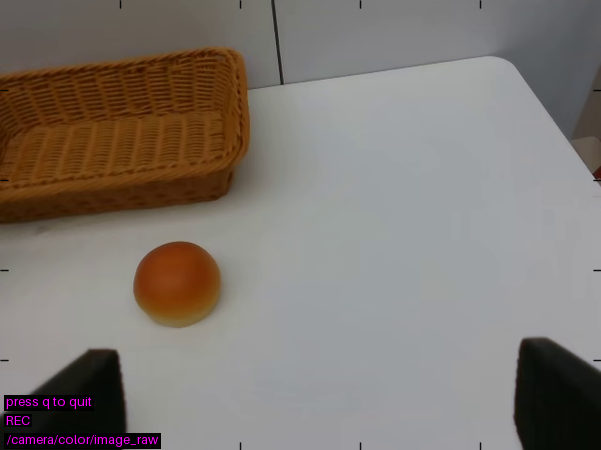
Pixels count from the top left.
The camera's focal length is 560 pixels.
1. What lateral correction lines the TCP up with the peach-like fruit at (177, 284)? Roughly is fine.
Left 4in.
